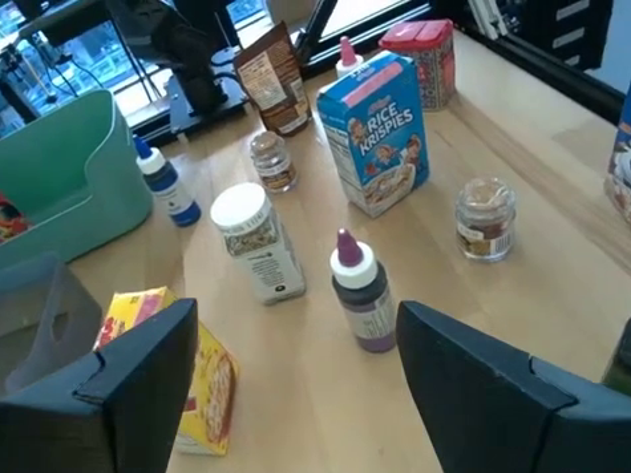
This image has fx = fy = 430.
So how far away from us is the yellow box at column 206, row 416 in this picture, in cm? Leave out the unit. 30.1
Find the true width of the purple bottle at column 360, row 281. Report lengths in cm. Leave out the unit. 3.3
In the real world, how wide is the white-capped jar at column 245, row 218, in cm? Leave out the unit. 4.5
The purple bottle at column 360, row 281 and the white-capped jar at column 245, row 218: which of them is farther from the lens? white-capped jar
